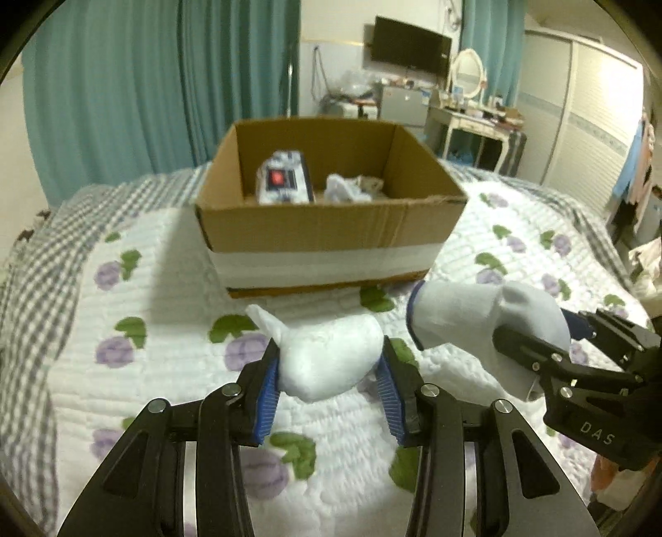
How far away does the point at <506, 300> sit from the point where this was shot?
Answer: I'd say 5.0 inches.
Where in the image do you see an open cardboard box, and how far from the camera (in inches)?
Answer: <327, 231>, 6.9 inches
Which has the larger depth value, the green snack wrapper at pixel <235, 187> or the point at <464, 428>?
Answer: This photo doesn't show any green snack wrapper.
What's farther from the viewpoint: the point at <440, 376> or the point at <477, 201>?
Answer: The point at <477, 201>, I'd say.
